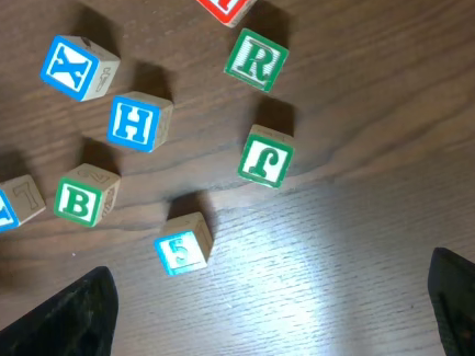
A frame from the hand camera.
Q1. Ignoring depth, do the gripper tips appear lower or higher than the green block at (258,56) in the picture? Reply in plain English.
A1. In the picture, the gripper tips appear lower than the green block at (258,56).

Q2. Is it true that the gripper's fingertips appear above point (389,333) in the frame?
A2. Yes.

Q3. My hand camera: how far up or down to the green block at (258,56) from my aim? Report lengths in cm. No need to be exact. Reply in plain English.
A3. Move 4 centimetres up.

